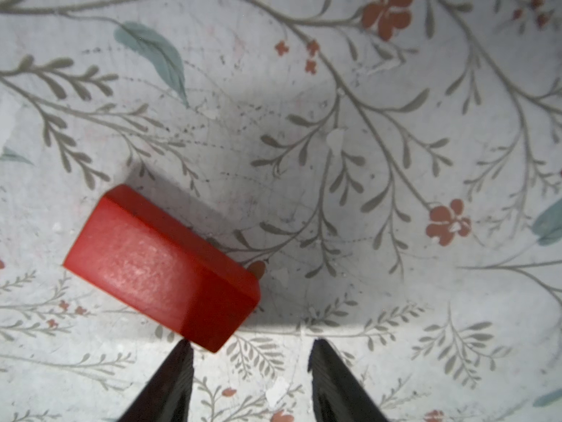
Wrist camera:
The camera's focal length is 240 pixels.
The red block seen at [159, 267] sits 49 millimetres from the gripper's fingertips.
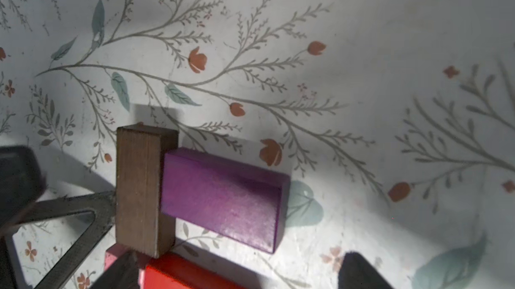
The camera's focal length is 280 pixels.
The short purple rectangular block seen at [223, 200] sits 34 millimetres from the gripper's fingertips.
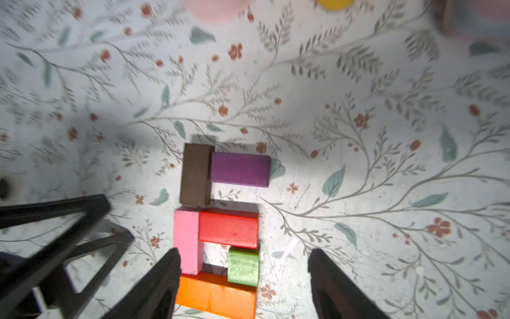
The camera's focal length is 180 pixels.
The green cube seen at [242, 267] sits 94 millimetres from the gripper's fingertips.
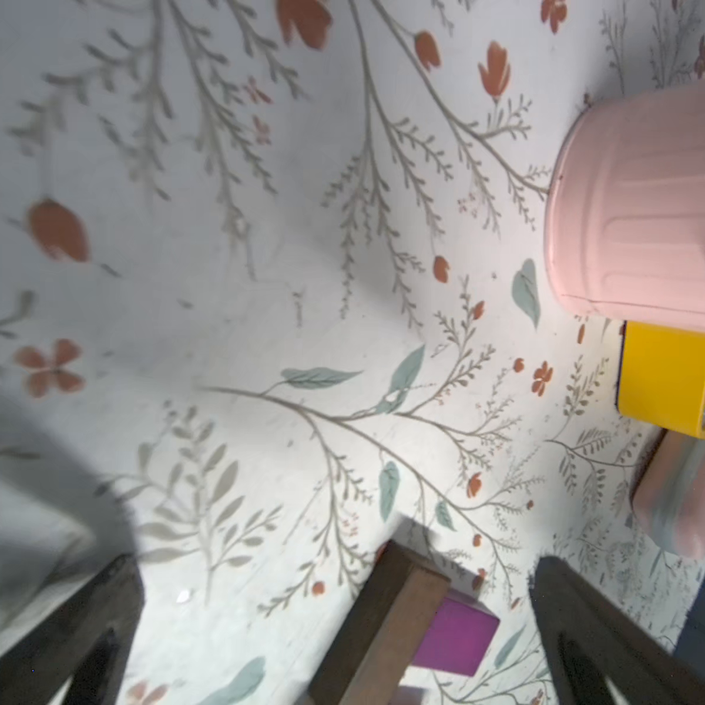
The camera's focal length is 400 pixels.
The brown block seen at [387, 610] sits 63 millimetres from the gripper's fingertips.
